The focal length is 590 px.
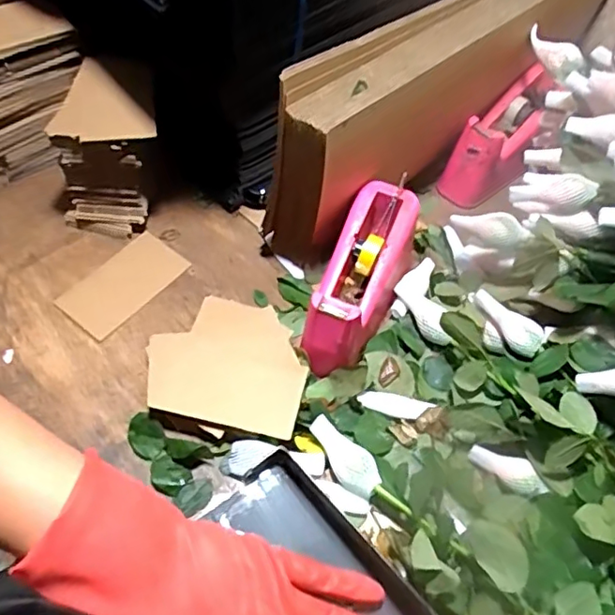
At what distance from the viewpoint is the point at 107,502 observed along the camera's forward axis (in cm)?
30.7

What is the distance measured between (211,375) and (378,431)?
6.73 inches

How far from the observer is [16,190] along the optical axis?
0.735 metres

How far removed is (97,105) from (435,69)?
14.06 inches

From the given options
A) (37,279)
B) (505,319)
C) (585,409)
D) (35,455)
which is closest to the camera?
(35,455)

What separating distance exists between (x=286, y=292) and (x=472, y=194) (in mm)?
277

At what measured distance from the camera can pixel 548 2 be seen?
0.672m

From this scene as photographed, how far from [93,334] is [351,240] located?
0.291 metres

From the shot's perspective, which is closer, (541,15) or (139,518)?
(139,518)

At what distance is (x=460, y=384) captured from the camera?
58.3 cm

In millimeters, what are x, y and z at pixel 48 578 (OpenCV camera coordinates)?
(-126, 132, 286)

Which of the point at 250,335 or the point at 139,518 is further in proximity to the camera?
the point at 250,335

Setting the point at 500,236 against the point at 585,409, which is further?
the point at 500,236

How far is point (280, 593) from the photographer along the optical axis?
330mm

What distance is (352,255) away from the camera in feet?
1.965

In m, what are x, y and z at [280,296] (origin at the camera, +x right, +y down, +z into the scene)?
(-0.030, -0.012, 0.666)

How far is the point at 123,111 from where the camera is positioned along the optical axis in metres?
0.632

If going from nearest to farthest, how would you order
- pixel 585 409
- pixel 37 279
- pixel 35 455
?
pixel 35 455 → pixel 585 409 → pixel 37 279

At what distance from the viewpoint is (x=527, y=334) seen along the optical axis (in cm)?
58.9

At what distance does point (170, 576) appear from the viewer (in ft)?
1.001

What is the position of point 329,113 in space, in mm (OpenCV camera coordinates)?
(20, -173, 527)

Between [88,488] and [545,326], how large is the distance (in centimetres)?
46.9
